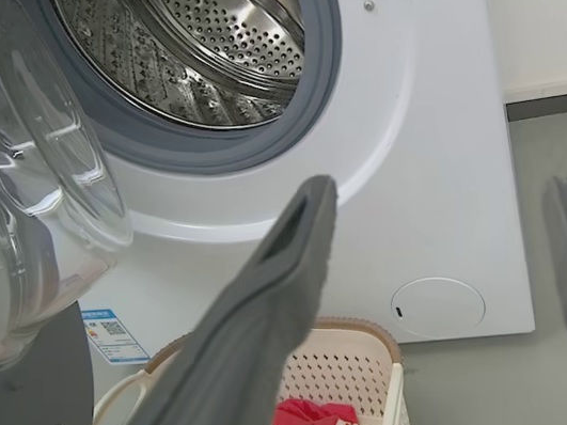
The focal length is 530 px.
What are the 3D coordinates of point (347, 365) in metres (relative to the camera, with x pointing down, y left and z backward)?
(0.176, -0.073, -0.630)

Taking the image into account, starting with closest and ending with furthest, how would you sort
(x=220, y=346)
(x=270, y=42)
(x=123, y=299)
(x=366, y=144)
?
(x=220, y=346)
(x=366, y=144)
(x=123, y=299)
(x=270, y=42)

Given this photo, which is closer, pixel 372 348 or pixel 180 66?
pixel 372 348

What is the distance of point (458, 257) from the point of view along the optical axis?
57.4 cm

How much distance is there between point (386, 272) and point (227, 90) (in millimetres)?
463

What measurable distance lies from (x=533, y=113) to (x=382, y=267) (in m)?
0.644

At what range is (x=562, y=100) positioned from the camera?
99.5 cm

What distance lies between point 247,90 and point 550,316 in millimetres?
600

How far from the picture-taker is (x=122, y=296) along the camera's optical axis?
76.4cm

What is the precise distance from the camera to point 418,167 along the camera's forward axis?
511 millimetres

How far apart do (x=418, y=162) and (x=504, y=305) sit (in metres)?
0.231

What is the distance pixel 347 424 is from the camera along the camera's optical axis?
0.586m

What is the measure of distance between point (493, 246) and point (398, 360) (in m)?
0.157

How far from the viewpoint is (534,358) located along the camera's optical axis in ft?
2.069

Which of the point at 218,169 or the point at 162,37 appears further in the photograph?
the point at 162,37

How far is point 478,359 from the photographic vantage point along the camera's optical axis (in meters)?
0.666

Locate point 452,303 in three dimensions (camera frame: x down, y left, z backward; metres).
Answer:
(0.112, -0.198, -0.624)

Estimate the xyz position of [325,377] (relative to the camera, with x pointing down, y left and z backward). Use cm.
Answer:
(19.5, -5.0, -65.7)

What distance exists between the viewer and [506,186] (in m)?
0.495

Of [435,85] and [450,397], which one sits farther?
[450,397]

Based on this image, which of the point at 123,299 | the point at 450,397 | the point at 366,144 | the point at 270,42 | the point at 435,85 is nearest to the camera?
the point at 435,85

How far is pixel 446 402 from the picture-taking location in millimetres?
641
